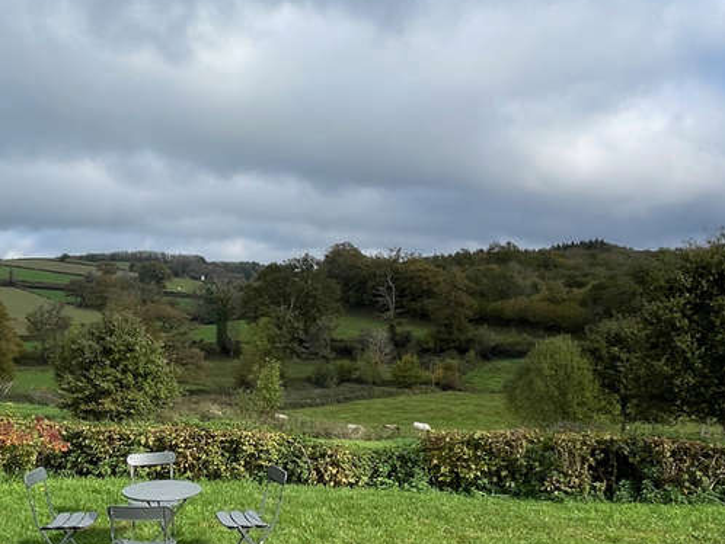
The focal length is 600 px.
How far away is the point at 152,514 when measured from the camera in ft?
18.0

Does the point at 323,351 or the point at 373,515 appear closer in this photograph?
the point at 373,515

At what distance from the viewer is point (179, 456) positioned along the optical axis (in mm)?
11074

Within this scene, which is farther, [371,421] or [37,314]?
[37,314]

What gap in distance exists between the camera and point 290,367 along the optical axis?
176ft

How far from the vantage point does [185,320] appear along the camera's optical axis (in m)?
49.8

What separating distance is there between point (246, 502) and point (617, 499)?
6.61m

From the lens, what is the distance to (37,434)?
10141 millimetres

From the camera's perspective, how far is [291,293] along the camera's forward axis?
204 feet

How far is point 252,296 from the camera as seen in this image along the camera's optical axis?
6388 cm

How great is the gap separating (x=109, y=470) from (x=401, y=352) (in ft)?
164

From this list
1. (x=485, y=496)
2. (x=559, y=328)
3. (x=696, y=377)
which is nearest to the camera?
(x=485, y=496)

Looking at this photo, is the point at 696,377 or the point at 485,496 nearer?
the point at 485,496

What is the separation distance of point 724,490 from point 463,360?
1824 inches

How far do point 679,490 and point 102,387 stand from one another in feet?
55.0

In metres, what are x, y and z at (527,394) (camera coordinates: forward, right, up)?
(27.74, 6.92, -5.62)

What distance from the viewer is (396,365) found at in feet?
165

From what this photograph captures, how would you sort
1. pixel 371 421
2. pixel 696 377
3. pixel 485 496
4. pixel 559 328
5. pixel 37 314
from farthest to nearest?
pixel 559 328, pixel 37 314, pixel 371 421, pixel 696 377, pixel 485 496

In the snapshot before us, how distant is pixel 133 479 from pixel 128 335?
1092cm

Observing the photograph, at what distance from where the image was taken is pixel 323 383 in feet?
161

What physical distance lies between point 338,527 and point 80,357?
15.6 m

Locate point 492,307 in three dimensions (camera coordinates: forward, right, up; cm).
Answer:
(6956, 1348, -449)

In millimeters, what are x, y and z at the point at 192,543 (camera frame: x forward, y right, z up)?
(7762, -2355, -3772)
